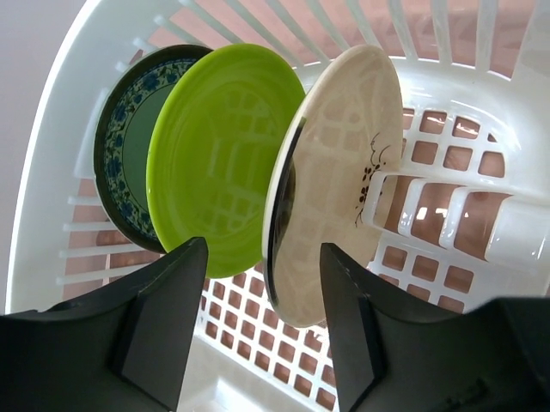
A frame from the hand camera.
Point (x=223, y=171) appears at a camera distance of 21 centimeters.
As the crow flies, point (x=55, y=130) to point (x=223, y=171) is 12 centimeters.
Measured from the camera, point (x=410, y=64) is 23 centimeters away.
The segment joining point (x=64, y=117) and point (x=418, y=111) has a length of 25 centimeters.
